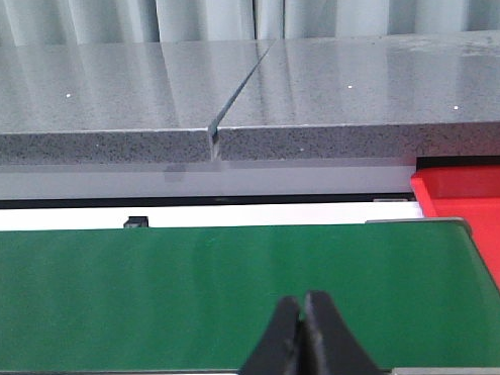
- which way from the green conveyor belt seen at (x=138, y=299) are the jaws in the image, right or left?
- Right.
- If the gripper travels 80 millimetres the way it's pointing, do its fingertips pass the point level with the green conveyor belt seen at (x=138, y=299)?
- No.
